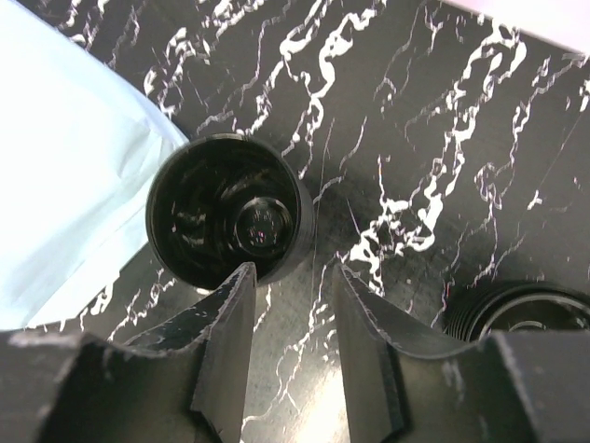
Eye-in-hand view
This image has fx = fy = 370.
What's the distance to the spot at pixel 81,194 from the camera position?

230mm

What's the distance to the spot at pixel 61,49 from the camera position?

193mm

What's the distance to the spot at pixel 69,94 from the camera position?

185mm

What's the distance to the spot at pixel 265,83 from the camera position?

359mm

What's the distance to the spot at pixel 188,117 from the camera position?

370mm

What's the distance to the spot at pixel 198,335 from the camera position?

79mm

